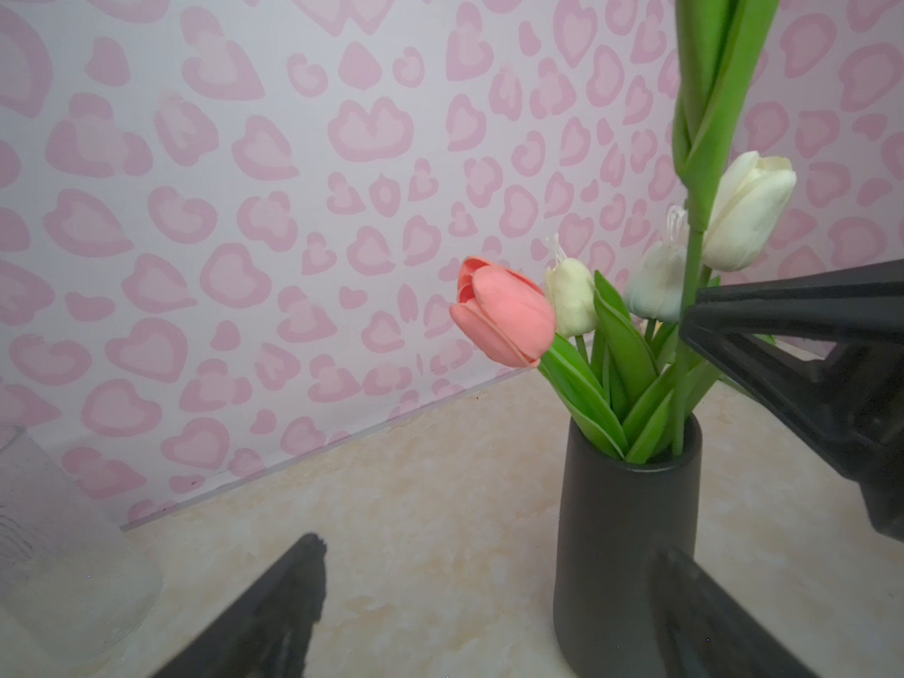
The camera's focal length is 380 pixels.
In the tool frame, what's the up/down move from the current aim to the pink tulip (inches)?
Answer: 1.2 inches up
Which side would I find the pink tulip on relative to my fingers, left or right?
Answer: Right
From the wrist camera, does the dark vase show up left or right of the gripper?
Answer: Right
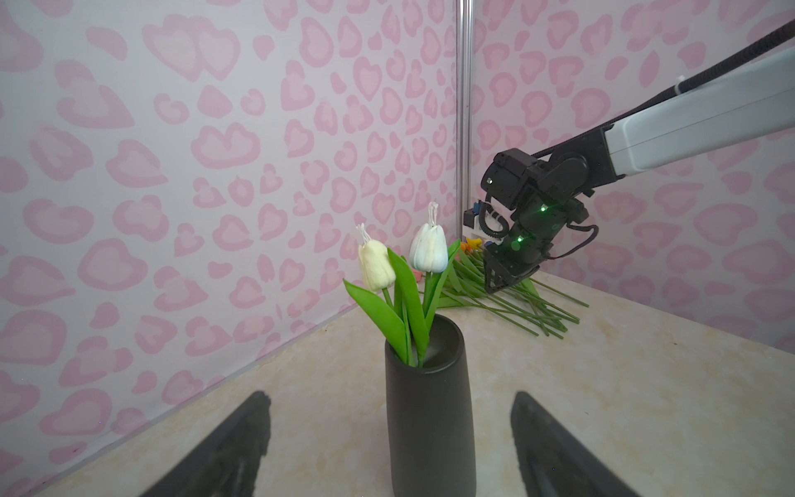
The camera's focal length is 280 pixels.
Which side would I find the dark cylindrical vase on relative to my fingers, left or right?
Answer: Right
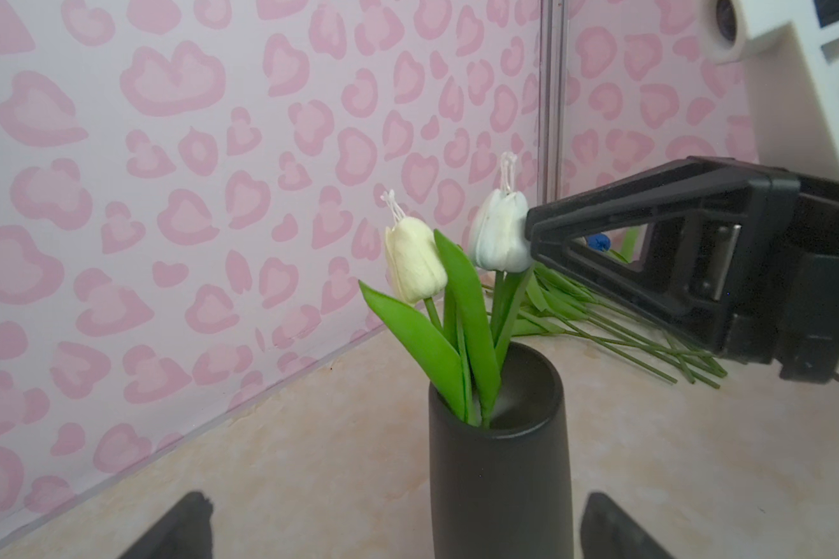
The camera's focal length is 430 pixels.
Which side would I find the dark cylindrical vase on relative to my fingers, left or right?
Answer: Right
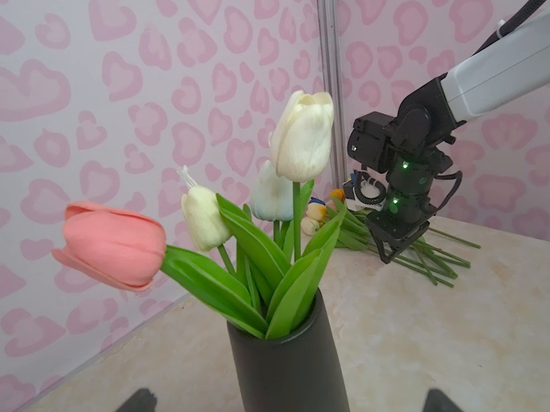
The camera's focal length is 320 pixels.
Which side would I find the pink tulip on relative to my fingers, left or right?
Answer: Left
